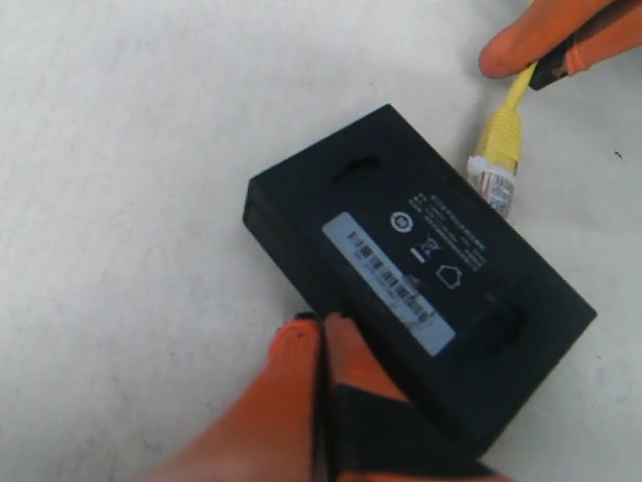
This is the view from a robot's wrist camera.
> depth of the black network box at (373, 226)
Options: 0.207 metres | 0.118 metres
0.118 metres
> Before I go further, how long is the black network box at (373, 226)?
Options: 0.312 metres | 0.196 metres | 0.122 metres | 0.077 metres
0.077 metres
